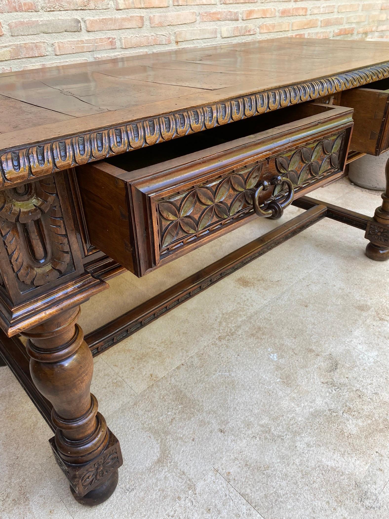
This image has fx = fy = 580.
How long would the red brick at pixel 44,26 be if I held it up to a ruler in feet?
0.7
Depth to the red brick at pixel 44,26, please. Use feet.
5.7
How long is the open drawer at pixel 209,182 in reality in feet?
1.8
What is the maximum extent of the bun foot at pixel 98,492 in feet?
0.4
